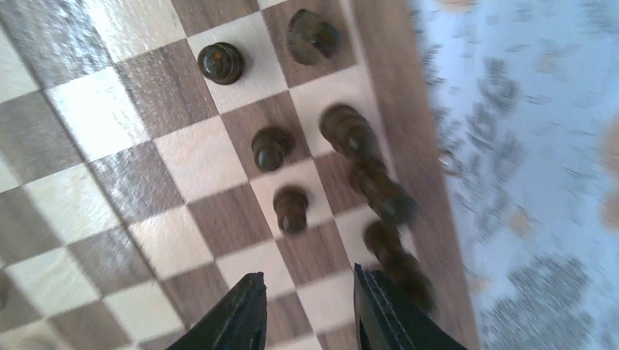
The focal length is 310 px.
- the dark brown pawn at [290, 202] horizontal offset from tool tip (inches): left by 0.4
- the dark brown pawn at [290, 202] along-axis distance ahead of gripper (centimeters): 4.2
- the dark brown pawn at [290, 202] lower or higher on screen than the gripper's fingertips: higher
